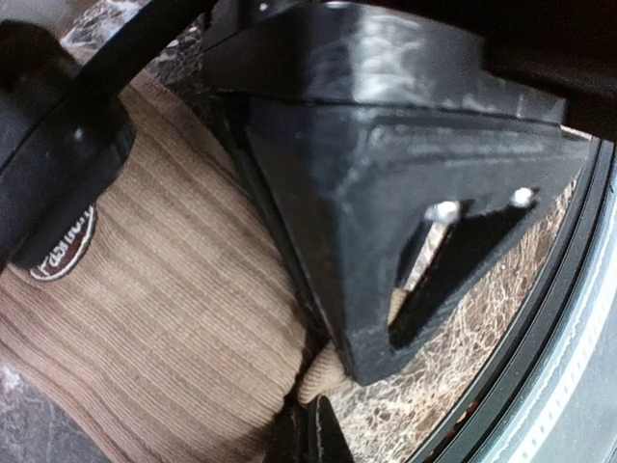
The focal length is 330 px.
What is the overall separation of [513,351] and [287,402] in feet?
0.415

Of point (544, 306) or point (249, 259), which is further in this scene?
point (544, 306)

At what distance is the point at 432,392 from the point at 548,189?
0.100m

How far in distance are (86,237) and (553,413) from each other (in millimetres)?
279

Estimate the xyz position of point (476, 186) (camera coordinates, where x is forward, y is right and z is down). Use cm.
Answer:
(4.4, 2.6, -0.7)

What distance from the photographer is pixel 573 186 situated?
0.162 m

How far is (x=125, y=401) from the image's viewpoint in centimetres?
7.5

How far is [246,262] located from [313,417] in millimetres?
45

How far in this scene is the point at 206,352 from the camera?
0.083 metres

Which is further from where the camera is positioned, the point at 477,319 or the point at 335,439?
the point at 477,319

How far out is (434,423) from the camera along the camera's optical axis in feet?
0.397

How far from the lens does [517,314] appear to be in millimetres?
138

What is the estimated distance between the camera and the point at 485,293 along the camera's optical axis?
0.128m

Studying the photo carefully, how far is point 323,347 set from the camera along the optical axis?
0.092 m

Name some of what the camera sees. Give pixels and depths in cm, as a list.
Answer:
- small oval label [63,257]: 7.1 cm
- tan sock [164,318]: 8.1 cm

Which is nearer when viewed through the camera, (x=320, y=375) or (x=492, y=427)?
(x=320, y=375)

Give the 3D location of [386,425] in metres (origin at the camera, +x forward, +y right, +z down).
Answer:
(0.112, 0.034, 0.076)

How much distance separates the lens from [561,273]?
15.5cm
